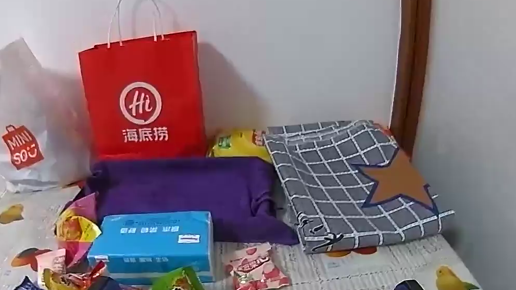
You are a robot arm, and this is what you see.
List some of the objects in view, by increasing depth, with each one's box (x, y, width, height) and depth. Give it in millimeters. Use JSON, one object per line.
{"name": "blue tissue pack", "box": [87, 211, 127, 74], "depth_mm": 359}
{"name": "pink snack packet", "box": [35, 248, 31, 36], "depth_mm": 364}
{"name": "yellow snack packet", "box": [55, 208, 46, 35], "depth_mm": 376}
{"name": "red paper bag", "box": [2, 125, 42, 45], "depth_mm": 531}
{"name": "purple cloth", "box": [83, 157, 215, 88], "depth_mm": 555}
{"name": "gray checkered cloth", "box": [266, 120, 188, 133], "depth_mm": 598}
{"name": "yellow snack packet", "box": [208, 129, 64, 34], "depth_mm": 653}

